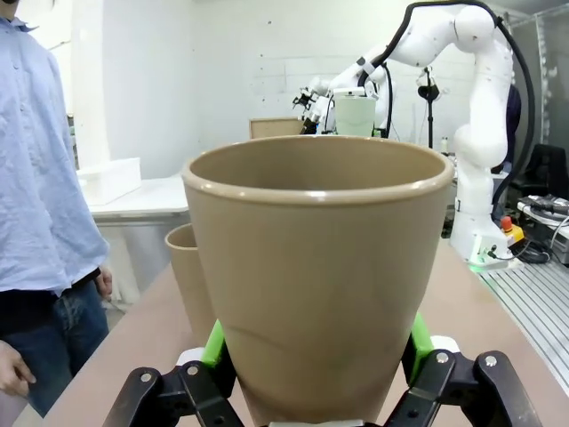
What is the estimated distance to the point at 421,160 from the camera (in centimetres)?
9.6

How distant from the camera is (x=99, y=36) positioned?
1.447 meters

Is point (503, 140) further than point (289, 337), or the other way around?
point (503, 140)

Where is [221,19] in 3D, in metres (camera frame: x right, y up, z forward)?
(-0.696, 2.178, 3.004)

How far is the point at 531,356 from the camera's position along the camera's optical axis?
0.982 ft

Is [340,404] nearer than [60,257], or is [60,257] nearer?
[340,404]

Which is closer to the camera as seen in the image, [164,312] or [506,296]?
[164,312]

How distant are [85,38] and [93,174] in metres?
0.981

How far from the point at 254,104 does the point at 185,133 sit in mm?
875

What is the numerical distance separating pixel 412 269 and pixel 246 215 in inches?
1.58

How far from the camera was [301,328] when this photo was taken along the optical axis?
0.072m

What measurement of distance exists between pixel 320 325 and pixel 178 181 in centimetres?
163.1

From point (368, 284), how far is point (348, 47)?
11.924ft

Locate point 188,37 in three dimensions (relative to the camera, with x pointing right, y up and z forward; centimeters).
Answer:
(-102.2, 191.3, 293.3)

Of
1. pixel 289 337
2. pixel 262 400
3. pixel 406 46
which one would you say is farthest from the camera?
pixel 406 46

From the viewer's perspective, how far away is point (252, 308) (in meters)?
0.074

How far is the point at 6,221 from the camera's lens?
398 mm

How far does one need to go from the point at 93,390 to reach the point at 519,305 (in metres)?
0.876

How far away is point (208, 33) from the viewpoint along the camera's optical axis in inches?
120.58

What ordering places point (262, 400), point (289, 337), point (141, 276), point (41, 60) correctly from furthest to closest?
point (141, 276) > point (41, 60) > point (262, 400) > point (289, 337)

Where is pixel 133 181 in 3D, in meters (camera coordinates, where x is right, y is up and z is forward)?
(-0.731, 0.182, 1.431)

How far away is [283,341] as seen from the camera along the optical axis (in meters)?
0.075

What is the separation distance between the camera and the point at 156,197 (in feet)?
4.233
